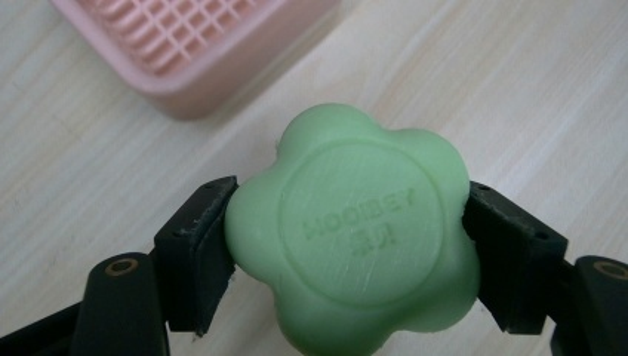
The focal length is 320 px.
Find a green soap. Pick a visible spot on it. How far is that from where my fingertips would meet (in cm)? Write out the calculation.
Where the fingertips would meet: pixel (343, 196), depth ≈ 11.2 cm
Green soap: pixel (345, 232), depth ≈ 7.1 cm
Forward = object depth - fingertip depth = 7.1 - 11.2 = -4.1 cm
Right of the fingertips ≈ -0.3 cm
Down from the fingertips ≈ 0.5 cm
Total distance = √(forward² + right² + down²) = √((-4.1)² + (-0.3)² + 0.5²) = 4.1 cm
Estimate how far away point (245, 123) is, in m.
0.160
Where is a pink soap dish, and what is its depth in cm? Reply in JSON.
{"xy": [185, 48], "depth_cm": 14.5}
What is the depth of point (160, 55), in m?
0.146
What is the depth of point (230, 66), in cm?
14.2
